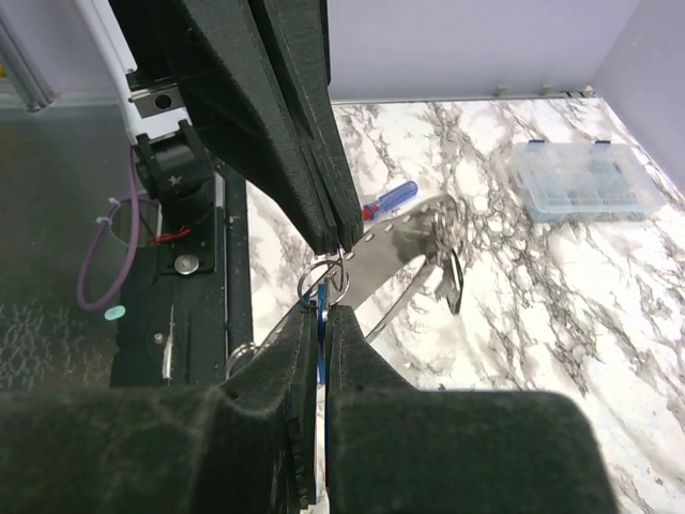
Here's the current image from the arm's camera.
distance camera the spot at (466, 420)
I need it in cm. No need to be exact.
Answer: Estimated at 3cm.
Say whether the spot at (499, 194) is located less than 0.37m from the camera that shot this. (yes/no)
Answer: No.
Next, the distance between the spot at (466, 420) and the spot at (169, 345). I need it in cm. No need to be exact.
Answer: That's roughly 50cm.
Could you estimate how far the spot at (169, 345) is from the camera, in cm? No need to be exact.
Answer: The spot at (169, 345) sits about 48cm away.
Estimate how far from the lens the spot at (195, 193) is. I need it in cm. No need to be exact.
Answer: About 53cm.
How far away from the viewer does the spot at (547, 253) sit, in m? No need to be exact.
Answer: Depth: 0.60m.
